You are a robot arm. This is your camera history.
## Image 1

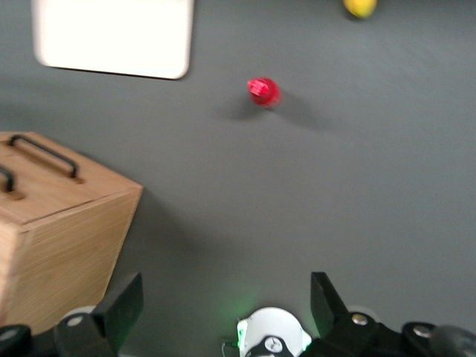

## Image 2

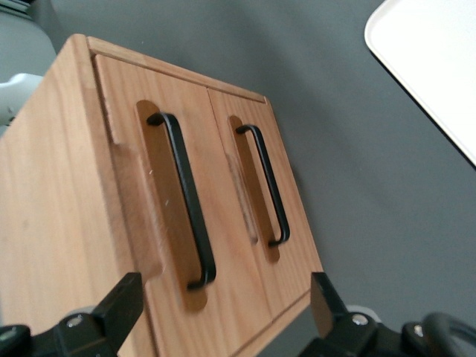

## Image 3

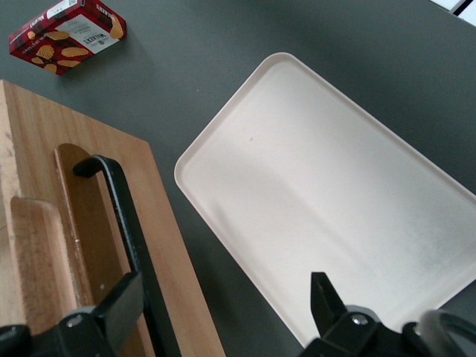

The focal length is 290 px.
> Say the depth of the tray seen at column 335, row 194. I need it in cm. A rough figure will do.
About 38 cm.
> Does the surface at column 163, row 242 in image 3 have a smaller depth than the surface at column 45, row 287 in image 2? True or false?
True.
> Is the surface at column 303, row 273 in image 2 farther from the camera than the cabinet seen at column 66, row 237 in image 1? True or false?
False.
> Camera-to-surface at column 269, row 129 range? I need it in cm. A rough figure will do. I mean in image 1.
About 62 cm.
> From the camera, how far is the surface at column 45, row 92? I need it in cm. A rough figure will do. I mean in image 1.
About 71 cm.
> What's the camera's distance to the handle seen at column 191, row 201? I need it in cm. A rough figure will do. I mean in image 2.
About 26 cm.
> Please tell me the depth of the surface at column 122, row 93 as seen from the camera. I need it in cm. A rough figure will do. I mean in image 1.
About 68 cm.
